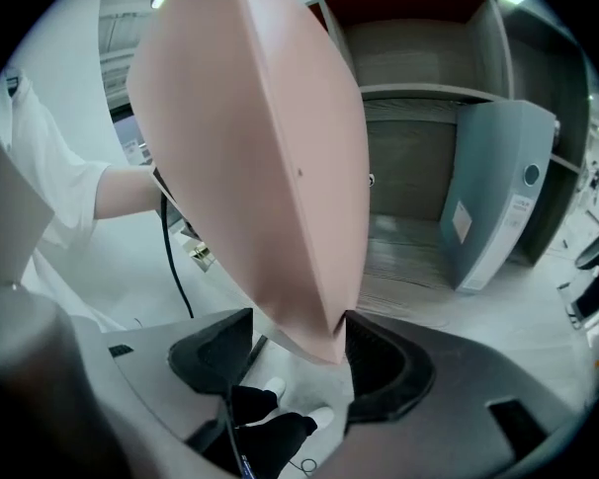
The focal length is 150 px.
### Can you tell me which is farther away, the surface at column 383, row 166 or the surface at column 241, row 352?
Probably the surface at column 383, row 166.

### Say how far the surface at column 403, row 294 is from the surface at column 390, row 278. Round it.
It's about 0.04 meters.

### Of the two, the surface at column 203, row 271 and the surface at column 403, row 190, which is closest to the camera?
It looks like the surface at column 403, row 190 is nearer.

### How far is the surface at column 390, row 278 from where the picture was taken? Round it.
That's 0.28 meters.

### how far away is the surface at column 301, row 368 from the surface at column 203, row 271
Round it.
Looks like 0.41 meters.

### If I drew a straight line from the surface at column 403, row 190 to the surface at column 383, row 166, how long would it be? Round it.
Somewhere around 0.09 meters.

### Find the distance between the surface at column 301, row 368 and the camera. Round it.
I'd estimate 0.20 meters.

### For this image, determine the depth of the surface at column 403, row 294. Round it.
The depth is 0.24 meters.

